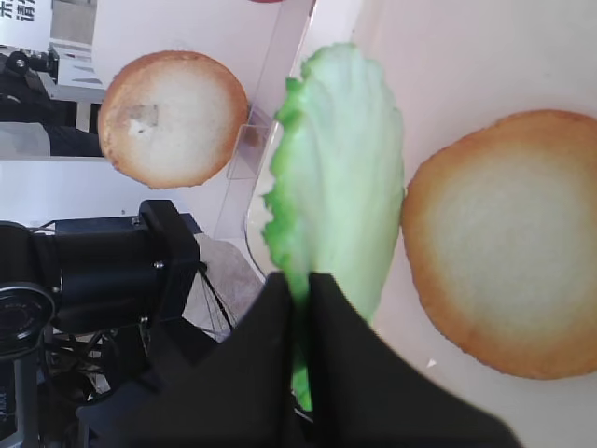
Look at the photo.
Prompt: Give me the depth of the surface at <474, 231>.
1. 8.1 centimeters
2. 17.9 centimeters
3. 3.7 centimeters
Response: 2

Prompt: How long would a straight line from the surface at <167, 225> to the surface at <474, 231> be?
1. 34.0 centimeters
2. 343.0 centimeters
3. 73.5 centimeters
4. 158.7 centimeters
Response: 1

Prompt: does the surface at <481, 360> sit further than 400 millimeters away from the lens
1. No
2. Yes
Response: 1

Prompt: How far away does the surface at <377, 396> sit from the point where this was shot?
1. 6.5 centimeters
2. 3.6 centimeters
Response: 1

